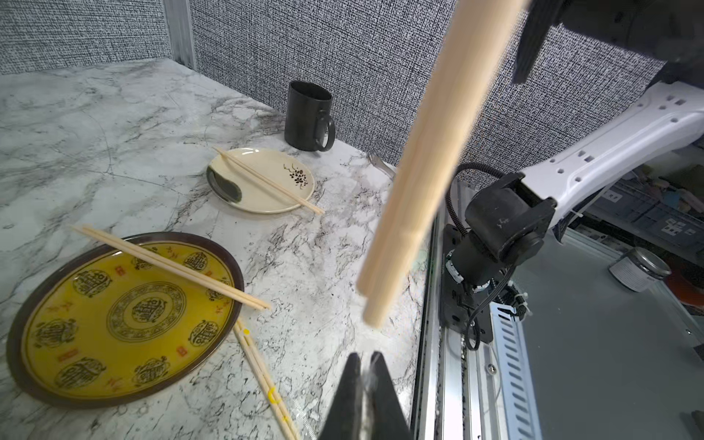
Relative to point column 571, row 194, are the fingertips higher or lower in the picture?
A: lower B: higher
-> A
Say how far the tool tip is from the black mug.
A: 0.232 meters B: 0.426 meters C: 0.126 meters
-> B
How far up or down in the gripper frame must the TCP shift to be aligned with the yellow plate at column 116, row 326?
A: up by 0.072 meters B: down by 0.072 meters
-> B
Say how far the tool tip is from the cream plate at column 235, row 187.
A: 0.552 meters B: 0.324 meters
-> B
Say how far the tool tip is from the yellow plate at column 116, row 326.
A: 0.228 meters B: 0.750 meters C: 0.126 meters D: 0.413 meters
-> A
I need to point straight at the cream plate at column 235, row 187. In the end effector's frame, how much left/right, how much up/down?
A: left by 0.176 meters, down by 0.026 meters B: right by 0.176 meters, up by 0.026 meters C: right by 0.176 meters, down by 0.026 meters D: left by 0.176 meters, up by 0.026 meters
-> A
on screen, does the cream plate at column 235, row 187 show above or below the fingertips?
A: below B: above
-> B
